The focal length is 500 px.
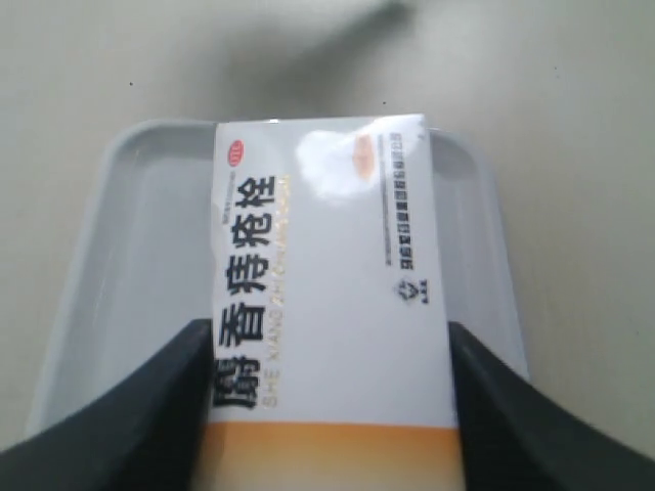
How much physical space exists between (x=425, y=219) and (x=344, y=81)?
0.649ft

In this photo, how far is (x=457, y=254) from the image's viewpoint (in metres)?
0.238

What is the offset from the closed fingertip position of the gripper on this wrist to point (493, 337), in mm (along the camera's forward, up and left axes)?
(100, -18, -71)

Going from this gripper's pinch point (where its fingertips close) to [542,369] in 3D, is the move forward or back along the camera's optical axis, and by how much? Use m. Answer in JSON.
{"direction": "forward", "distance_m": 0.096}

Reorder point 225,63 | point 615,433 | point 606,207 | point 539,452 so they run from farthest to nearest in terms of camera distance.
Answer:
point 225,63 > point 606,207 > point 615,433 > point 539,452

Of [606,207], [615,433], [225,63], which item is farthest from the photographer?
[225,63]

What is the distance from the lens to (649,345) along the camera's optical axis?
22.2 centimetres

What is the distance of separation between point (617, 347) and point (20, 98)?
0.328 m

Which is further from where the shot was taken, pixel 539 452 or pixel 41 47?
pixel 41 47

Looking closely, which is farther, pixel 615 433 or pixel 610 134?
pixel 610 134

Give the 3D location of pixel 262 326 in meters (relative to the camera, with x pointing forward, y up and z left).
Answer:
(0.101, -0.021, 0.013)

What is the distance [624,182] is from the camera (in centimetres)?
26.0

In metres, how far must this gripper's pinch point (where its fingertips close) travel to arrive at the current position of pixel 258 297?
0.028

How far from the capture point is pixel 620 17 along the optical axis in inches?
12.36

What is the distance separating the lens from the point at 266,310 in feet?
0.335

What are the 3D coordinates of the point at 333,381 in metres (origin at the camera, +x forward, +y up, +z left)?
(0.096, -0.030, -0.001)

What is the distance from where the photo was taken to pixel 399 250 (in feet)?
0.349

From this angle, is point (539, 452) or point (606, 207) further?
point (606, 207)

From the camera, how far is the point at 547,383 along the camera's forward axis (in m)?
0.214

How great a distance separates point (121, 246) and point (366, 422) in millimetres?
196

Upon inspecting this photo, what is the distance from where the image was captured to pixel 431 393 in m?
0.096

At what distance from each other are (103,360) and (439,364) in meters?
0.169

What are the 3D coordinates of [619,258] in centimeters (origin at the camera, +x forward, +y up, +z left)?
(24.0, -1.7, -13.9)

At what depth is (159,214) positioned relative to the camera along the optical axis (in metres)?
0.249

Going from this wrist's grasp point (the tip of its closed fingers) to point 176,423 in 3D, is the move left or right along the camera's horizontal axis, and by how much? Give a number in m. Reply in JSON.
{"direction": "left", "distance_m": 0.026}

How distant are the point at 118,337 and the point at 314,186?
151 millimetres

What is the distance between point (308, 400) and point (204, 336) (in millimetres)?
29
